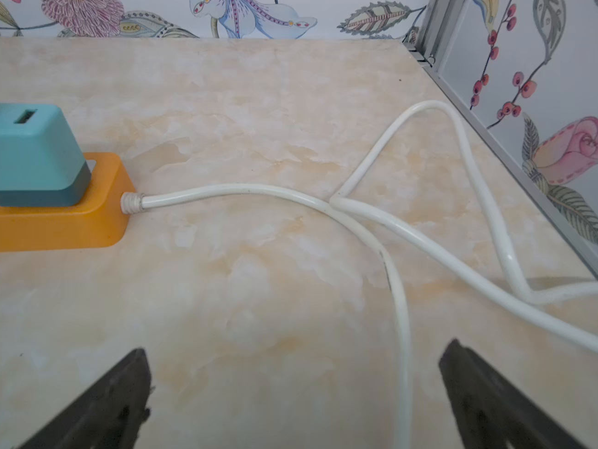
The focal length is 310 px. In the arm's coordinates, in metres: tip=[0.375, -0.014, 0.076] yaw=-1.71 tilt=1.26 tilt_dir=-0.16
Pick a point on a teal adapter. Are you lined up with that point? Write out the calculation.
Teal adapter: pixel (18, 149)
Going straight down, the gripper lands at: (292, 420)
Offset right in the picture ≈ -0.136 m
Offset up in the picture ≈ 0.087 m
Picture right, in the arm's axes = (cos(yaw), sin(yaw)) = (cos(-1.71), sin(-1.71)) = (-0.139, -0.990)
Picture up, in the arm's axes = (-sin(yaw), cos(yaw)) = (0.990, -0.139)
Move = offset right · picture right + offset up · picture up = -0.136 · (-0.139, -0.990) + 0.087 · (0.990, -0.139) = (0.105, 0.123) m
Goal = tip + move = (0.375, -0.014) + (0.105, 0.123) = (0.480, 0.109) m
Length of the move = √(0.105² + 0.123²) = 0.162 m
Lined up (within 0.02 m)? 0.162 ≥ 0.02, so no
